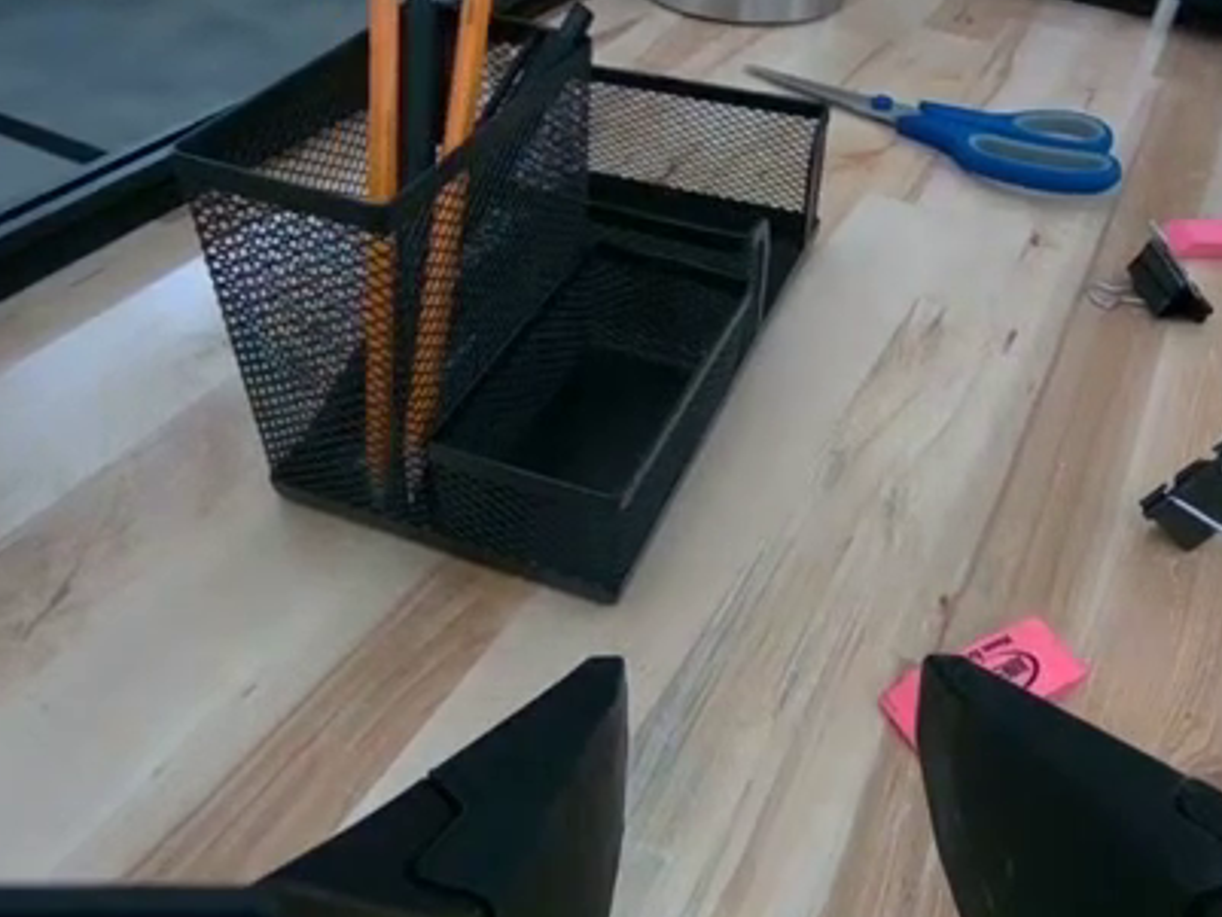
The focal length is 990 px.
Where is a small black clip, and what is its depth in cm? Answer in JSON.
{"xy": [1193, 507], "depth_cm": 27.4}
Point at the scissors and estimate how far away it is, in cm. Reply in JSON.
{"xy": [1037, 147], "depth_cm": 43.6}
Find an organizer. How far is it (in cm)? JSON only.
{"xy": [653, 147], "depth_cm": 39.0}
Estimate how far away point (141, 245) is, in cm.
36.1
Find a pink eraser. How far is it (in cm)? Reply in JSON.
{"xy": [1208, 239], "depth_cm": 40.3}
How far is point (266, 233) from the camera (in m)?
0.208
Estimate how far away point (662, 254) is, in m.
0.301
